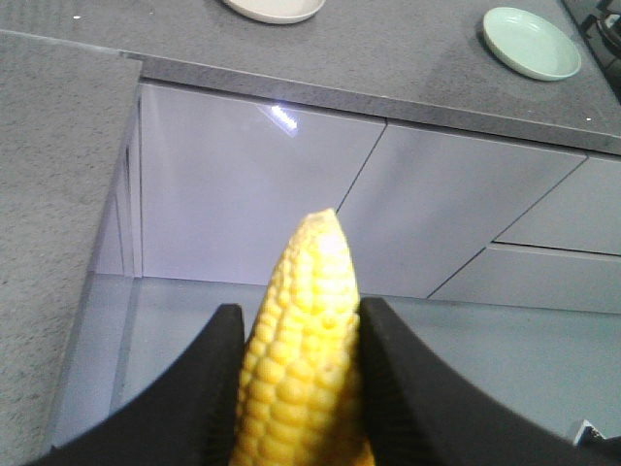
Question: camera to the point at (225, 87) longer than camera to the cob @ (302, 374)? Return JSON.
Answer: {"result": true}

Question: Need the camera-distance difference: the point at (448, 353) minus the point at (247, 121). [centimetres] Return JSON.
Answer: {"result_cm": 70.7}

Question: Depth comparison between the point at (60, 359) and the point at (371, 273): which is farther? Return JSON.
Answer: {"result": "point at (371, 273)"}

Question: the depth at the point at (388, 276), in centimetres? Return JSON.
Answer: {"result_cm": 131.5}

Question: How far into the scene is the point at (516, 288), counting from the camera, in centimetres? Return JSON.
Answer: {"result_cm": 141.6}

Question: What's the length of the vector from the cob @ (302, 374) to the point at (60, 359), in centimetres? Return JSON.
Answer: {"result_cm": 40.7}

